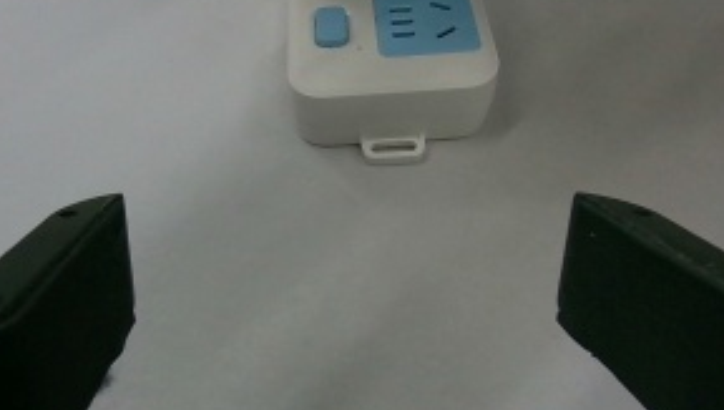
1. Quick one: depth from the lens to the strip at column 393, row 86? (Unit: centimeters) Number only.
17.7
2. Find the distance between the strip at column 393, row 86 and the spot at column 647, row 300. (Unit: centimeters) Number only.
11.1
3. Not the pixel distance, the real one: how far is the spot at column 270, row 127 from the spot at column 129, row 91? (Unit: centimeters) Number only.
6.5
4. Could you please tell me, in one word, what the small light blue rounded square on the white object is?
Button
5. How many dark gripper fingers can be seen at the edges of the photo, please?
Two gripper fingers
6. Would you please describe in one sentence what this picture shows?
A white power strip with light blue details lies on a pale grey surface, with dark gripper fingers visible at the lower left and right.
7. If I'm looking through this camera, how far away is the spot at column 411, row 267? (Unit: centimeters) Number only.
17.4
